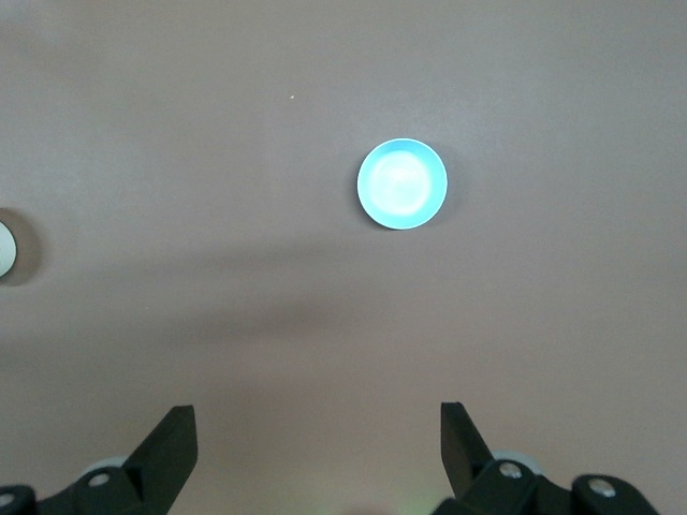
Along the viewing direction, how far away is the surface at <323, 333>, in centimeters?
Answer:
It's roughly 63.6 cm from the lens.
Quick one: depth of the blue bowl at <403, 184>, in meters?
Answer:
0.592 m or so.
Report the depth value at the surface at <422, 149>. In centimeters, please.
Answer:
56.7 cm or so.
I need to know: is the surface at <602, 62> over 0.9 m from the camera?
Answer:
No.
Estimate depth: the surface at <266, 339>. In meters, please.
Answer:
Estimated at 0.640 m.
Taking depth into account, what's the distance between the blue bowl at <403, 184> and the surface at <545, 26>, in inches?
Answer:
I get 11.1 in.
